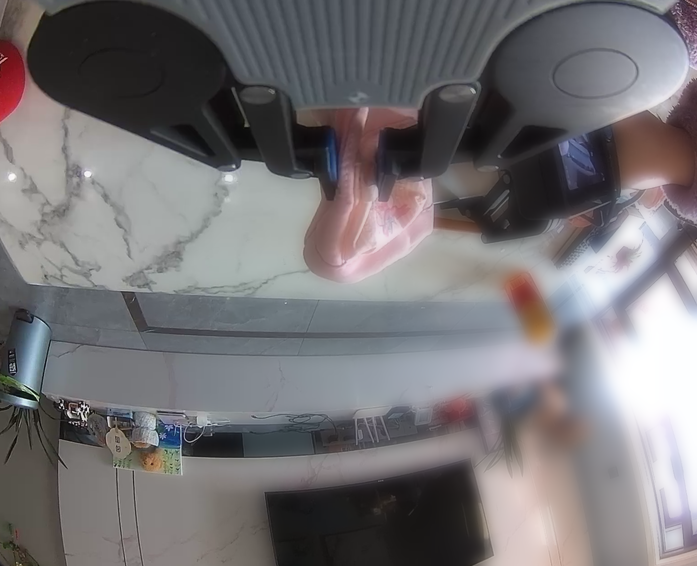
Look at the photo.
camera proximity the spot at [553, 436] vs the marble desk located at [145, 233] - the marble desk located at [145, 233]
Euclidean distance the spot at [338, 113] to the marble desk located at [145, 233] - 401mm
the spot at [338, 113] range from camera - 110mm
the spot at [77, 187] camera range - 313mm
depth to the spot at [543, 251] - 593mm
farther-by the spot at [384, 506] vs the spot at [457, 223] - 1209mm
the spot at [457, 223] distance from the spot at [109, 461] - 1969mm
